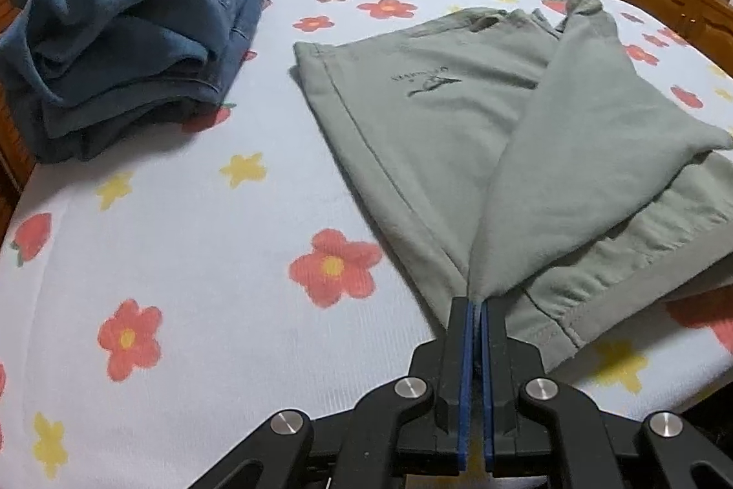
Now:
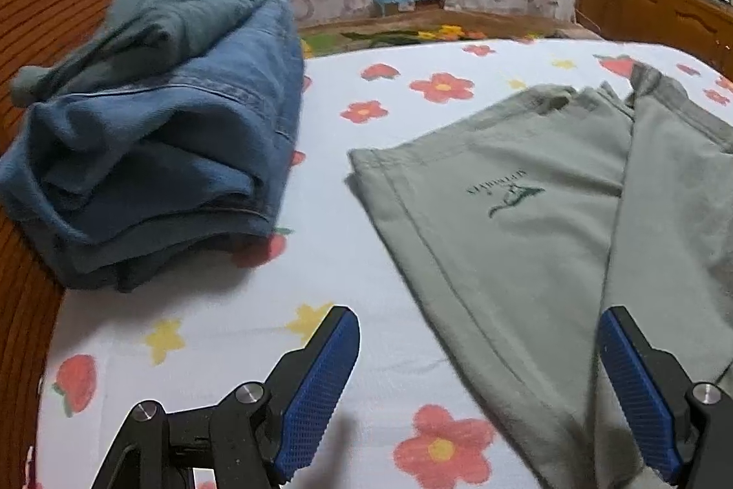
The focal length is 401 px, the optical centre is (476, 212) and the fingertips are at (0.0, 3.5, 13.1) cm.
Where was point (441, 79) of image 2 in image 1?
[387, 2]
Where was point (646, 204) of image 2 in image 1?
[558, 95]
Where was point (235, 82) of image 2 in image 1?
out of view
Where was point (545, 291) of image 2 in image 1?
[448, 149]
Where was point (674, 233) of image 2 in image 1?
[582, 118]
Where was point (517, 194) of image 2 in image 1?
[436, 82]
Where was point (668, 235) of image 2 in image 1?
[575, 119]
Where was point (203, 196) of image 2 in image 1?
[166, 61]
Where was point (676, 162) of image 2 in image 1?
[595, 69]
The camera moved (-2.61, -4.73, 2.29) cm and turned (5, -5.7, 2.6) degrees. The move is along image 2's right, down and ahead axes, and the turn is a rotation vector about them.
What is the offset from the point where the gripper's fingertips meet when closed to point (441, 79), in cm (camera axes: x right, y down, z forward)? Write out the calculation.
Match in image 1: (387, 2)
Lens distortion: too large to triangulate
Depth by eye ≈ 32.5 cm
Right of the camera ≈ -3.0 cm
Down from the camera ≈ -11.3 cm
From the fingertips = (right, down, depth) − fingertips = (-3.0, -11.3, 32.5) − (0.0, 3.5, 13.1) = (-3.0, -14.8, 19.4) cm
Between the fingers? no
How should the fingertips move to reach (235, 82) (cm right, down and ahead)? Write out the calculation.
Match in image 1: out of view, so can't triangulate
Depth by eye ≈ 15.3 cm
Right of the camera ≈ -11.1 cm
Down from the camera ≈ -6.0 cm
From the fingertips = (right, down, depth) − fingertips = (-11.1, -6.0, 15.3) − (0.0, 3.5, 13.1) = (-11.1, -9.5, 2.2) cm
Between the fingers? no
